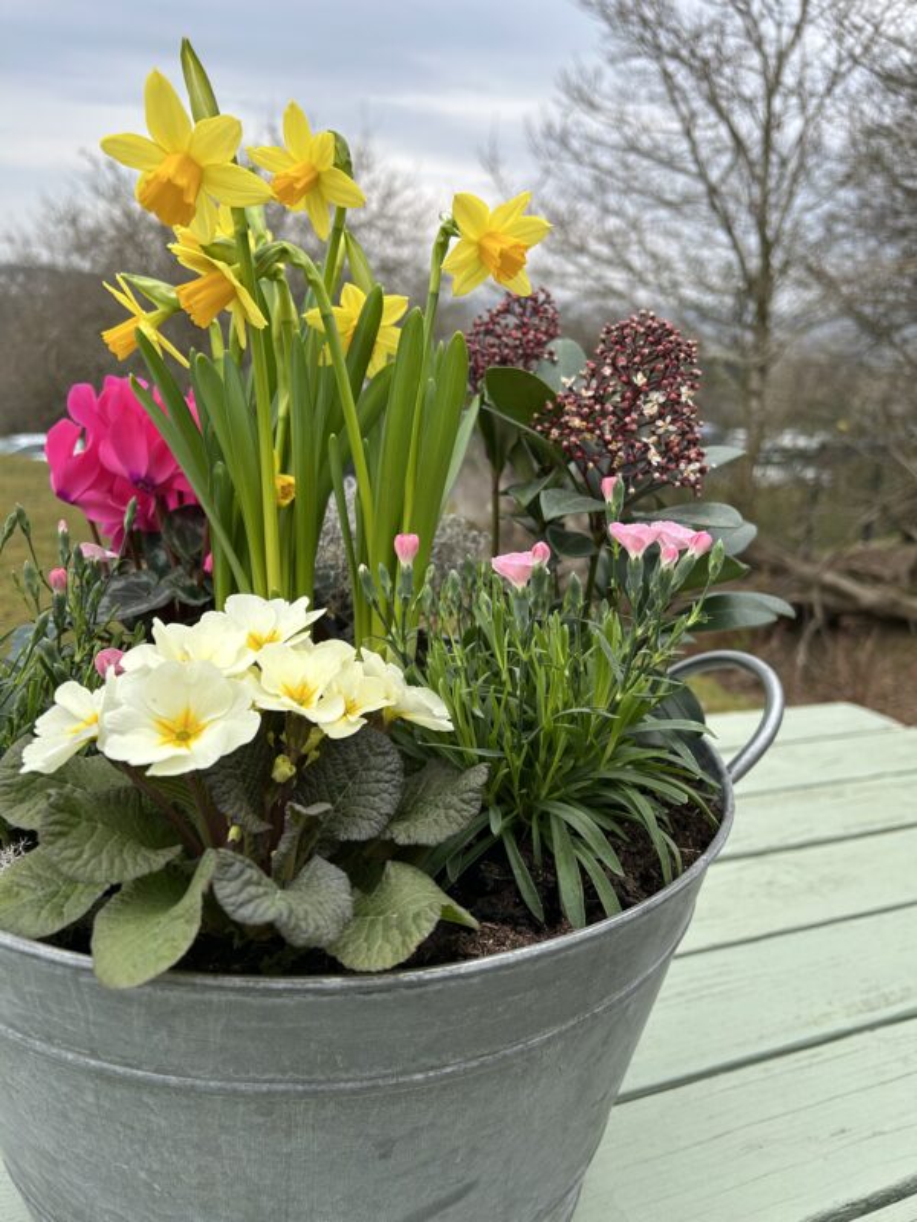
**Question:** Which is closer to the camera if you compare pixel (720, 906) and the bucket handle attachment ring?
**Answer:** the bucket handle attachment ring

**Question:** The skimmia flower cluster at (633, 408) closer than pixel (248, 1019)?
**Answer:** no

**Question:** Determine the additional camera distance of the daffodil stem at (260, 413) over pixel (127, 952). A rough figure will do.
**Answer:** 13 centimetres

